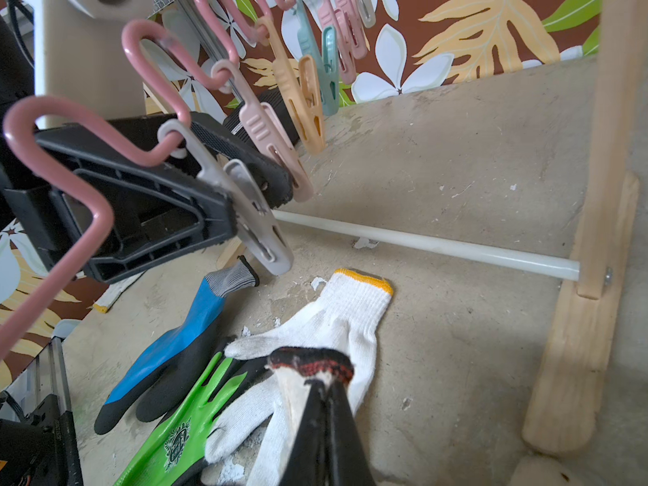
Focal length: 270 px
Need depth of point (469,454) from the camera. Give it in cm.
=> About 17.7 centimeters
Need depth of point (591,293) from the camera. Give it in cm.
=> About 18.1 centimeters
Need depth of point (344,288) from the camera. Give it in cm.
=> About 28.8 centimeters
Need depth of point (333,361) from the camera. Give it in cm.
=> About 9.6 centimeters
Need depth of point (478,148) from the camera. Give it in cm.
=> About 33.8 centimeters
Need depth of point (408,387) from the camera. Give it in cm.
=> About 21.6 centimeters
